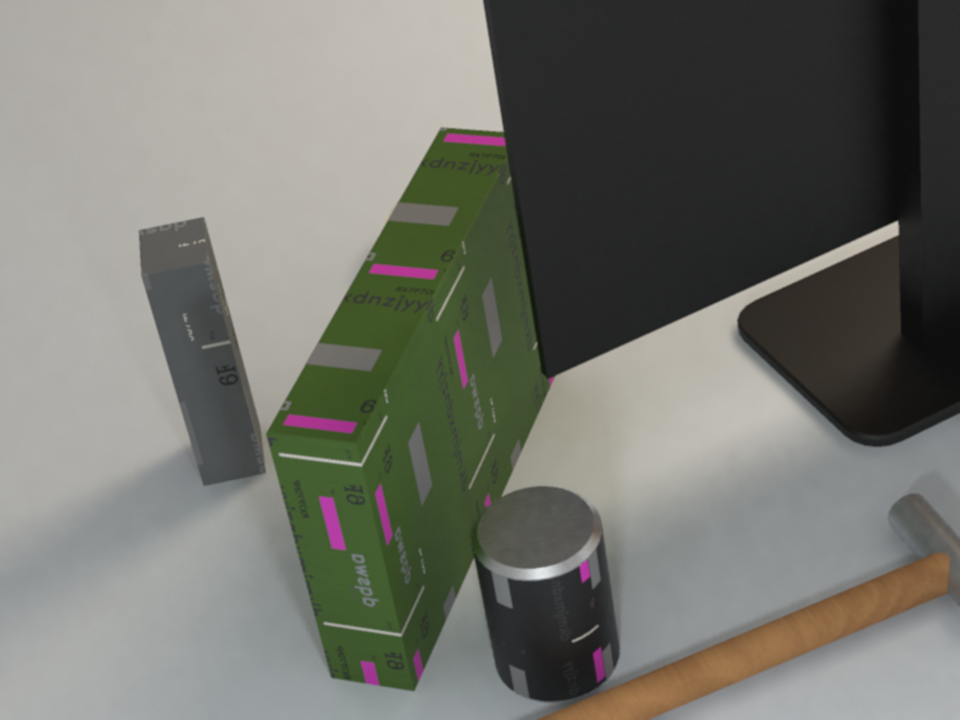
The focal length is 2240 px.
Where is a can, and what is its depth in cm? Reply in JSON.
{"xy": [546, 593], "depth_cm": 123.3}
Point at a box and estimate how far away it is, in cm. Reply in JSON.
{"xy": [201, 350], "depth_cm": 141.1}
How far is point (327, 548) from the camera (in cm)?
125.5
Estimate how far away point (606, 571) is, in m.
1.26
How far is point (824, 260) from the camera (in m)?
1.57
